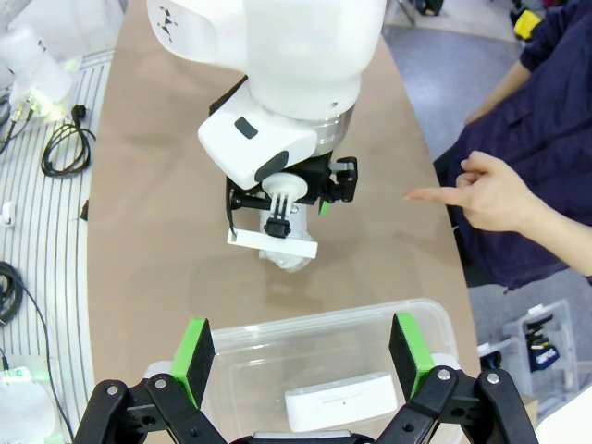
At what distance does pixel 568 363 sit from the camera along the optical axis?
3.938 ft

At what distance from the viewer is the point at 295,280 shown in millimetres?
480

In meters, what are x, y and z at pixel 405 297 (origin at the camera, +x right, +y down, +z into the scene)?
(0.163, 0.102, 0.478)

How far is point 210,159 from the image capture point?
0.533 m

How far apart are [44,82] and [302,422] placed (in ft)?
3.053

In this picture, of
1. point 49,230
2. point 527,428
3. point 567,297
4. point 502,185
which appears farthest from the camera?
point 567,297

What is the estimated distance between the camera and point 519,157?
1.549 feet

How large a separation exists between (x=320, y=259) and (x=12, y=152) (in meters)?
0.877

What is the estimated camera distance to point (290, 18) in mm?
166

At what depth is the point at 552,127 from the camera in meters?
0.387

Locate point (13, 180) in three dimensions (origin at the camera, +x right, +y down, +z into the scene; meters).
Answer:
(-0.736, -0.125, 0.653)

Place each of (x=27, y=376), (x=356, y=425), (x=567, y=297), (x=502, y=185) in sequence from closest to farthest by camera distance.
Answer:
1. (x=502, y=185)
2. (x=356, y=425)
3. (x=27, y=376)
4. (x=567, y=297)

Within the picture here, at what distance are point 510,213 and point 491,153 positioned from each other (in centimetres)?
25.6

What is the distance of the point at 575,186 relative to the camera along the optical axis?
36.6 centimetres

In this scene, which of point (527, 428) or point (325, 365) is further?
point (325, 365)

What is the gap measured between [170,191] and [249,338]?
0.278 meters

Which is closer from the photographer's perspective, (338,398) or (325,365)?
(338,398)

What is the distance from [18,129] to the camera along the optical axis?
64.9cm

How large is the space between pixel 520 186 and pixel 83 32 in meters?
2.194

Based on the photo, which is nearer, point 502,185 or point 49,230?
point 502,185

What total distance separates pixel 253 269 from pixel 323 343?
0.145 meters

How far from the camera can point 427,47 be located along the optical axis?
1886mm

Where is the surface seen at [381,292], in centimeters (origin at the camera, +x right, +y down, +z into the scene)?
(12.6, 9.4, 48.0)
